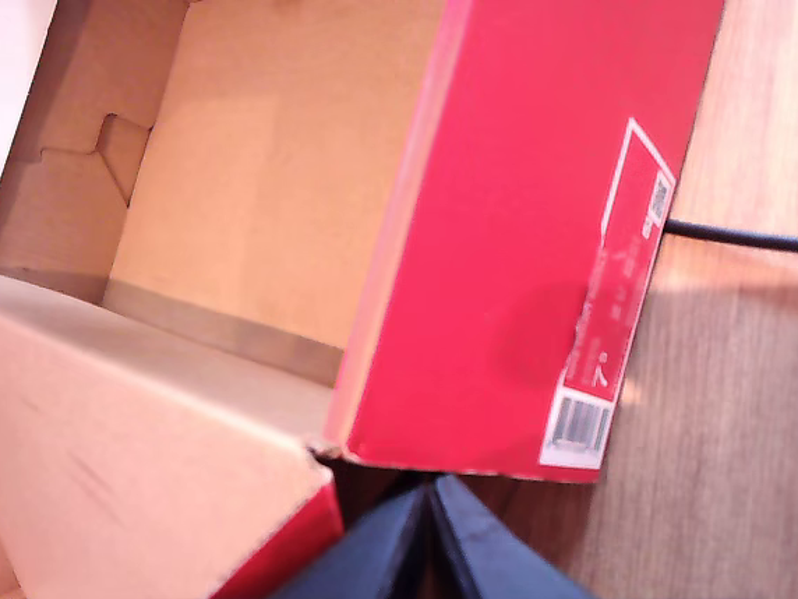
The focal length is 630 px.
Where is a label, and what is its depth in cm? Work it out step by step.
Location: (617, 300)
Endpoints: (567, 467), (653, 146)
Apparent size = √((653 − 567)² + (467 − 146)²) = 332 px
True size ≈ 8.8 cm
Depth = focal length × true size ÷ apparent size = 630 × 8.8 ÷ 332 = 16.7 cm
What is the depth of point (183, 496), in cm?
13.8
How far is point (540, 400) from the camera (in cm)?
14.6
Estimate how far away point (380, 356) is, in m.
0.10
